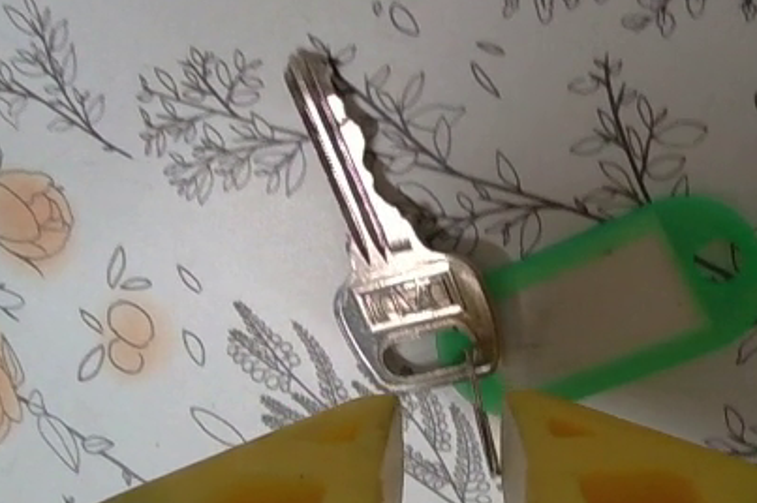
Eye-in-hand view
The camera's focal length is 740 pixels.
Operator: Would a gripper starting at the right edge of the image have more or less risk of hitting the green plastic tag near (570, 306) than one at the left edge?
Robot: More.
Operator: For someone opposite the camera, to bring the metal key near (406, 293) closer to the green plastic tag near (570, 306), should I say move it to your right or left?
Robot: Left.
